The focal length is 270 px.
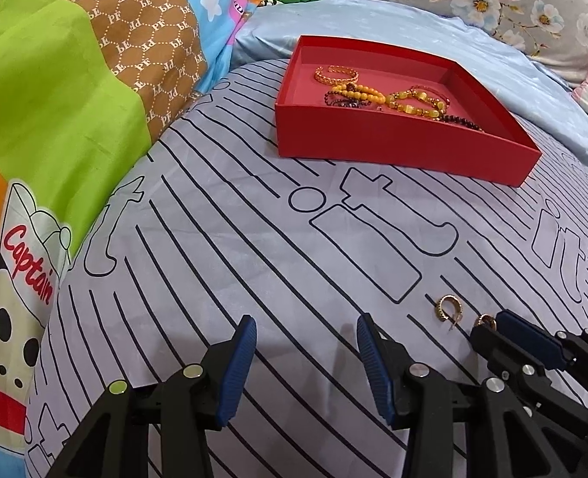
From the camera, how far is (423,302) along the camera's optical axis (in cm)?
14.0

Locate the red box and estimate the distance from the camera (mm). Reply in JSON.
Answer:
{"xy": [391, 138], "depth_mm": 180}

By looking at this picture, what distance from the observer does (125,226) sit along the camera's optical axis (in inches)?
6.76

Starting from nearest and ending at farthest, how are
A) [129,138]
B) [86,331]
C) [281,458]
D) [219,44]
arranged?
[281,458]
[86,331]
[129,138]
[219,44]

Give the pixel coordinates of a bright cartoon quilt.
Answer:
[46, 121]

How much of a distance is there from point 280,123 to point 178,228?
10.3cm

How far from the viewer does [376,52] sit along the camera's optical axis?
30.4 centimetres

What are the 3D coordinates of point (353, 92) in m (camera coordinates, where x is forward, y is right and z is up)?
(0.245, 0.061, 0.155)

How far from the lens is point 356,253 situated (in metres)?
0.159

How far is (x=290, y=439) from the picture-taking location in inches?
4.05

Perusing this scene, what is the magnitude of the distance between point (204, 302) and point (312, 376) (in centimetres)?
7.2

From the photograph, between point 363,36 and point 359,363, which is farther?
point 363,36

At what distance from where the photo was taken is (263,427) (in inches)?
4.18

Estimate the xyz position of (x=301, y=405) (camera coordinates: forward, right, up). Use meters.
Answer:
(0.113, 0.003, -0.082)

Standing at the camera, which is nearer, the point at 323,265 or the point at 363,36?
the point at 323,265

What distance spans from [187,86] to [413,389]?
353mm

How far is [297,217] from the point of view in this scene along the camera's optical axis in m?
0.174

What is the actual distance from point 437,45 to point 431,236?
1.625 ft

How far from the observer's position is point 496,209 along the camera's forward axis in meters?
0.178
